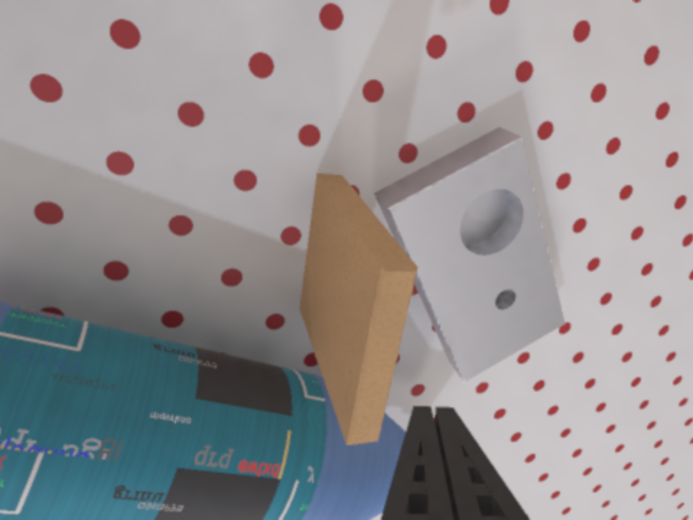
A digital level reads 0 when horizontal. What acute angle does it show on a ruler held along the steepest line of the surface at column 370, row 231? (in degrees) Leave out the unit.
90
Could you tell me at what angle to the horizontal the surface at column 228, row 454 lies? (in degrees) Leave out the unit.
37
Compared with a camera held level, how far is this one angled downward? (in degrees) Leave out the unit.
59
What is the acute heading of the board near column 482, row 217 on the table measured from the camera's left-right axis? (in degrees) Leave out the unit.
66
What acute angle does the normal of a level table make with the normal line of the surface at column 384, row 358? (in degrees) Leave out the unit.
0
